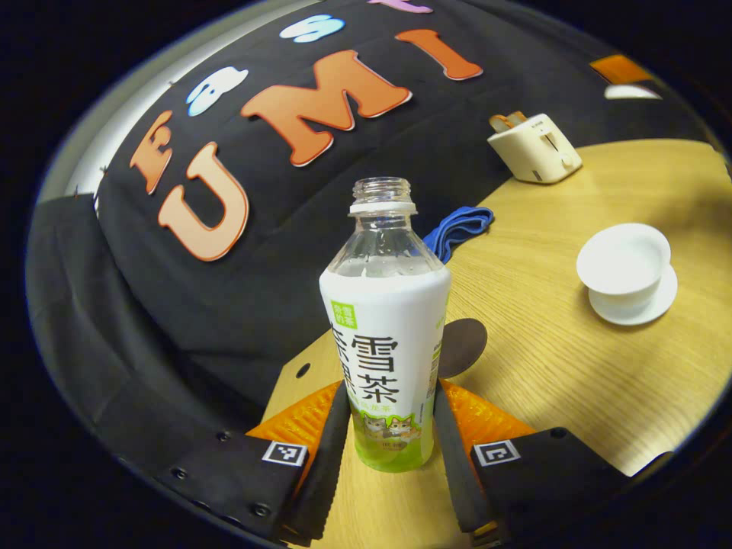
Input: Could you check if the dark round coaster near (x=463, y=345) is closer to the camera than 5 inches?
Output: no
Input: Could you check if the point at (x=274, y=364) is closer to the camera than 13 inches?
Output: no
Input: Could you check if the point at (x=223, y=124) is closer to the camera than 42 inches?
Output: yes
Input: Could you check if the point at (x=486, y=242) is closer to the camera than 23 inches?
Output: yes
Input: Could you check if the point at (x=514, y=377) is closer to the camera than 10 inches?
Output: yes
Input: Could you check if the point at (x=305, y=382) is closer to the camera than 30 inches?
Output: yes
